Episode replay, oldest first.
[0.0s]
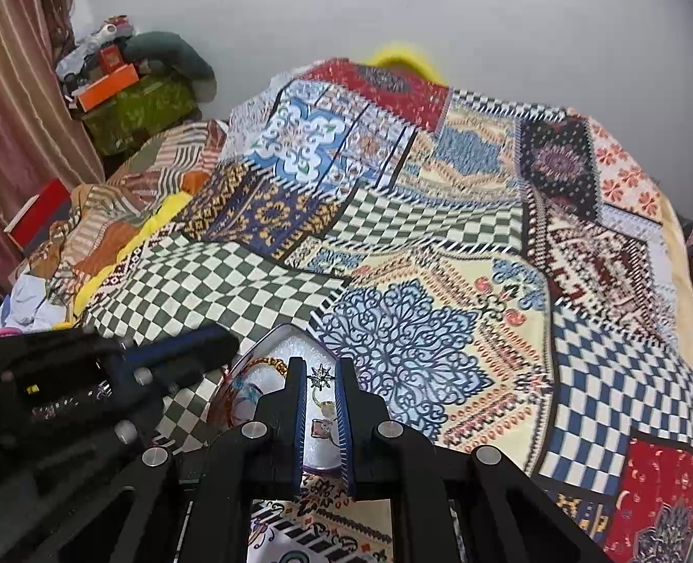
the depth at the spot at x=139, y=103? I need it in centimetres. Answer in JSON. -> {"value_cm": 101.8}
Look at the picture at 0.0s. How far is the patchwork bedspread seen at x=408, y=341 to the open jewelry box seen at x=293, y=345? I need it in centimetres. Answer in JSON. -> {"value_cm": 7.8}
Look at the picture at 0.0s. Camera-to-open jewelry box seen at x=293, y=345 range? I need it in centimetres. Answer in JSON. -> {"value_cm": 20.0}
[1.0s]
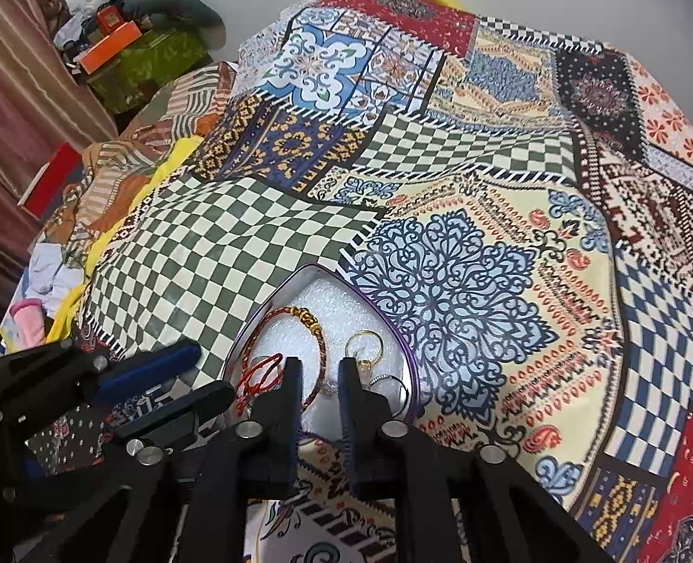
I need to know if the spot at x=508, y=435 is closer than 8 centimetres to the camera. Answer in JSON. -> {"value": false}
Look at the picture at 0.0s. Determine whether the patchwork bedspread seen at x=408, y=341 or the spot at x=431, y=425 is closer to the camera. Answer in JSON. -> {"value": "spot at x=431, y=425"}
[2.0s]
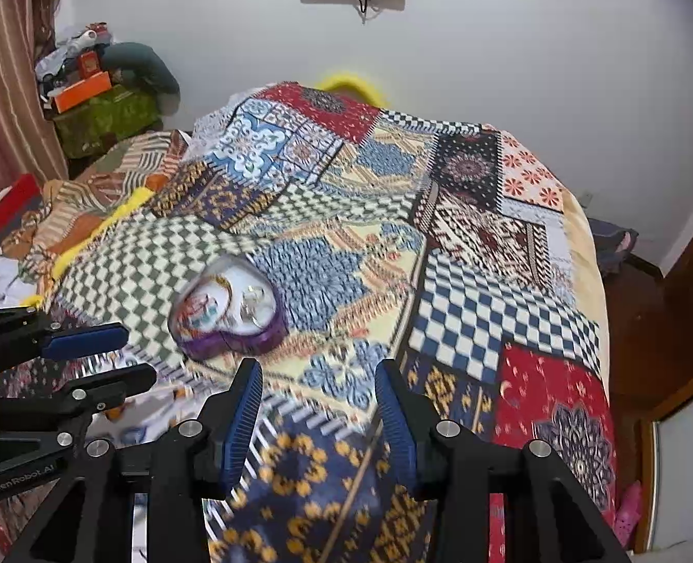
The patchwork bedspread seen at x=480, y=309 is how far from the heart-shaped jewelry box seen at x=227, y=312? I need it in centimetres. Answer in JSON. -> {"value_cm": 22.1}
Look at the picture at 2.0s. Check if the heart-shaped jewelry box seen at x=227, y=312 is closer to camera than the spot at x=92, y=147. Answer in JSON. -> {"value": true}
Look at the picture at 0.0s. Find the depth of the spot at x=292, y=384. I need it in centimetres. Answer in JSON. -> {"value_cm": 9.9}
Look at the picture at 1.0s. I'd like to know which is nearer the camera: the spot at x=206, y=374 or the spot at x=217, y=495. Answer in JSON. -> {"value": "spot at x=217, y=495"}
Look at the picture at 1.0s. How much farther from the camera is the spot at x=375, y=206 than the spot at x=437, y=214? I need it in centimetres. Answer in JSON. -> {"value_cm": 3.7}
